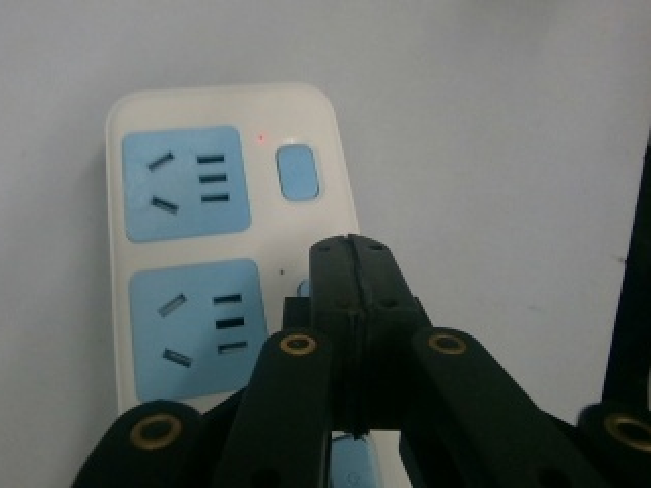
Q: The power strip near (210, 245) is less than 8 cm from camera, true?
A: no
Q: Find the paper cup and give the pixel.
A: I don't see any paper cup in this image.
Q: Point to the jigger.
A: The camera can't see the jigger from here.
Q: I'd like to know which is nearer the camera: the point at (212, 371) or the point at (237, 90). Use a full sentence.
A: Between the point at (212, 371) and the point at (237, 90), the one more in the foreground is the point at (212, 371).
